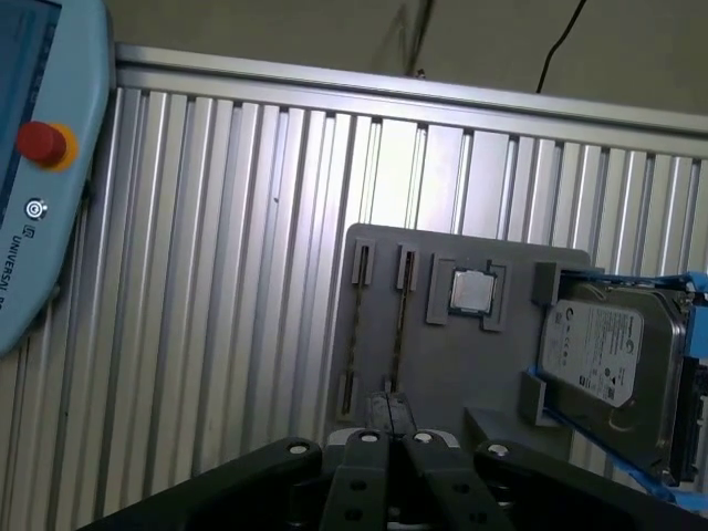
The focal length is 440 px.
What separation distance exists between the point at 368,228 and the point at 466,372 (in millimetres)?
145

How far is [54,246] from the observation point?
33.1 cm

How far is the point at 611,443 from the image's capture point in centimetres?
25.9

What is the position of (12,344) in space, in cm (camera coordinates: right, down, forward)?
(-26.8, 5.9, 33.9)

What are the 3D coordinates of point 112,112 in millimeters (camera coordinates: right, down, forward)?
(-204, -133, 365)

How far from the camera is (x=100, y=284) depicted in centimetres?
37.1

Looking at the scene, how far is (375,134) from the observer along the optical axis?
0.37 meters

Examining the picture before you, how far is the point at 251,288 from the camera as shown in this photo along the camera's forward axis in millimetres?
369

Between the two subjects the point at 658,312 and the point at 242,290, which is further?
the point at 242,290

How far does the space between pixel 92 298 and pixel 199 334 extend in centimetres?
9.6

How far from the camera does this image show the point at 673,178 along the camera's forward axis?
1.214 feet

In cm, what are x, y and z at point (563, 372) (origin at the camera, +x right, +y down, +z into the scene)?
(15.4, 7.5, 32.0)

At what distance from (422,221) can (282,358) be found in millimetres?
165

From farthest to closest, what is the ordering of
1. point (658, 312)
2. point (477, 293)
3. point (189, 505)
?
1. point (477, 293)
2. point (658, 312)
3. point (189, 505)

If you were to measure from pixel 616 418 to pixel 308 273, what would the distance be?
240 mm

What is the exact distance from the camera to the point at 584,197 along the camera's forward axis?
0.37 m

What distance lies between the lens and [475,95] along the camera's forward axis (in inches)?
14.41

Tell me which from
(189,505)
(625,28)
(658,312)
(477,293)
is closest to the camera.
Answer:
(189,505)

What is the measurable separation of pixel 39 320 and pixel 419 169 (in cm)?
34.8

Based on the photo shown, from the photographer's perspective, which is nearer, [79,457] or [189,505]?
[189,505]

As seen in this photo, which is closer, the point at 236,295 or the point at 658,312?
the point at 658,312

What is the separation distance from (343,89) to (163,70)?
0.15 metres

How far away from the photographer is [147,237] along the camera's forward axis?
368 millimetres
